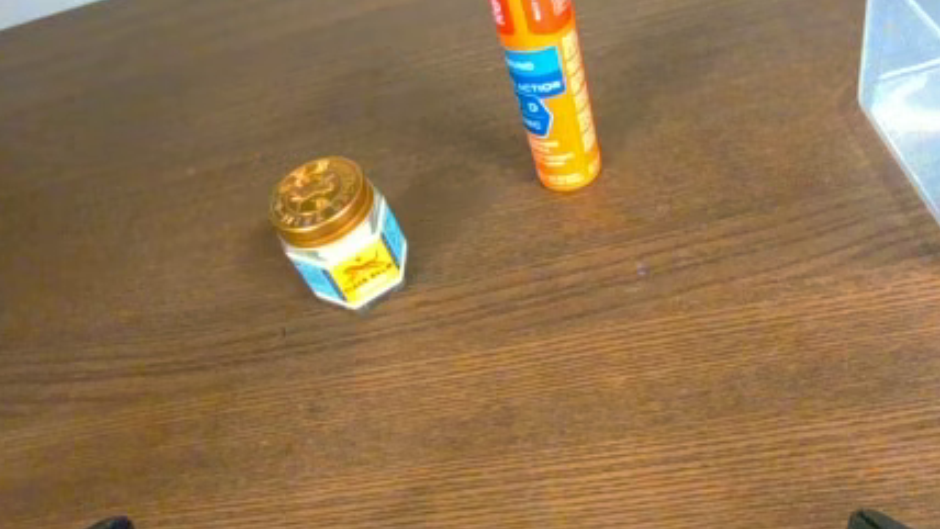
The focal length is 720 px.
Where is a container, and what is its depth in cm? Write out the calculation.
Position in the image: (332, 216)
Opposite edges: (300, 168), (379, 300)
Size in pixels = sqrt((379 - 300)^2 + (300 - 168)^2) = 154 px
Physical size: about 6.0 cm
Distance = focal length * physical size / size in pixels = 720 * 6.0 / 154 = 28.1 cm
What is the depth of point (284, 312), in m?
0.30
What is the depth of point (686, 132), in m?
0.31
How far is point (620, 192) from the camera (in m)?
0.30
